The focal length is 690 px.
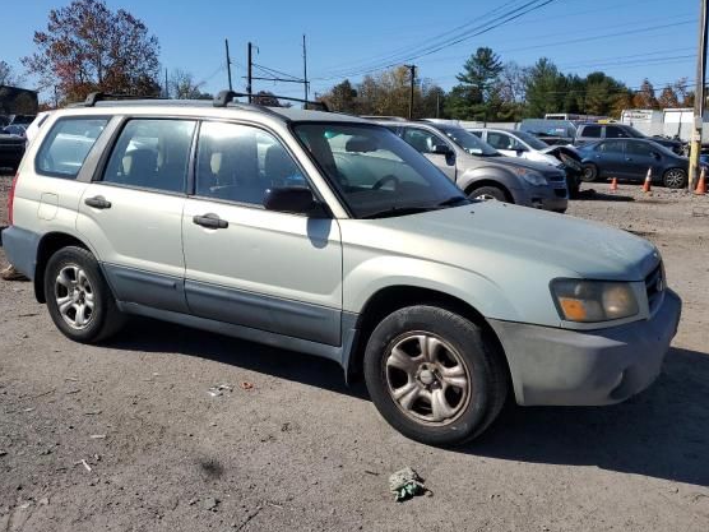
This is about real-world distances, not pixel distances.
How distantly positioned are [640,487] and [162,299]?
10.1ft

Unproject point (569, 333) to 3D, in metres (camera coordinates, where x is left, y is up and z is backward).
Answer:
(-1.03, -0.32, -3.30)

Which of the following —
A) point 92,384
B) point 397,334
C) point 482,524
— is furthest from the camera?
point 92,384

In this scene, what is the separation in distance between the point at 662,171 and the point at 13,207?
65.7 feet

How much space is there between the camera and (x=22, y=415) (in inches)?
156

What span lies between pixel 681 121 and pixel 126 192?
147 ft

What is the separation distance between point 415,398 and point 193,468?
121 centimetres

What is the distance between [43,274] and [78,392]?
53.3 inches

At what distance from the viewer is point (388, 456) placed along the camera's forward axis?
11.8 ft

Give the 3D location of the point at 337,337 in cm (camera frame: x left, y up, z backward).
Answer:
(10, -41, -391)

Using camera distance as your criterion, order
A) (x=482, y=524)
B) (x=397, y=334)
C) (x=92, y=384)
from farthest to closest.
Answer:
(x=92, y=384) → (x=397, y=334) → (x=482, y=524)

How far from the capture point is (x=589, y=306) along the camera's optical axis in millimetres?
3347

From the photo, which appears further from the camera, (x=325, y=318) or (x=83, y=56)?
(x=83, y=56)

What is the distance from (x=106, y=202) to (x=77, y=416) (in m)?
1.54

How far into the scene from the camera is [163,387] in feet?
14.6

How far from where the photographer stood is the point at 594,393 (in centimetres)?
336

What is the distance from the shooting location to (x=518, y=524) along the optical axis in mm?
3004

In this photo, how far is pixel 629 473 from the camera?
3474mm

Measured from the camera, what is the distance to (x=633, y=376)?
135 inches

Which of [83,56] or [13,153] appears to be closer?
[13,153]

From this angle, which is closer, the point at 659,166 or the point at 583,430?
the point at 583,430

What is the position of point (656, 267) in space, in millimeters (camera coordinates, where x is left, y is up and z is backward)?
(-1767, -8, -4054)

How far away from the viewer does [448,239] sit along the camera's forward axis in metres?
3.66
